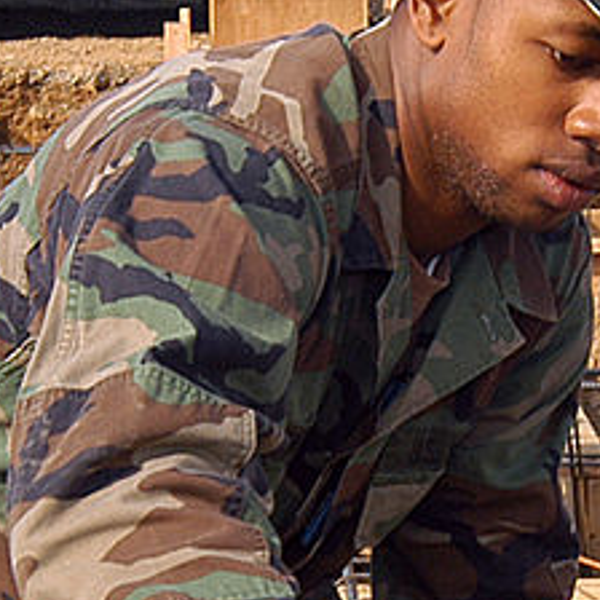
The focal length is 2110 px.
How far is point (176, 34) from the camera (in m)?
8.141
